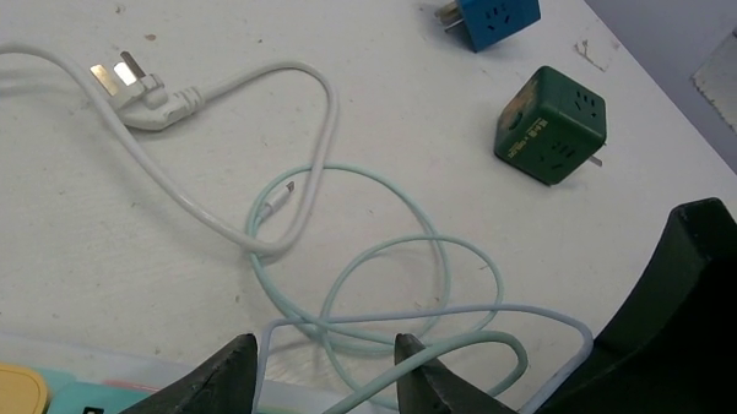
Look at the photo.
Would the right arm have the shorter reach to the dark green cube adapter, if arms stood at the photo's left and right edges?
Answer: yes
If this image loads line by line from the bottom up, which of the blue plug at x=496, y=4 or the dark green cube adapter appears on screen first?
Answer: the dark green cube adapter
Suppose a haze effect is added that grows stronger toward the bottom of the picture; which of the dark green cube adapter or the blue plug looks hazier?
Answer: the dark green cube adapter
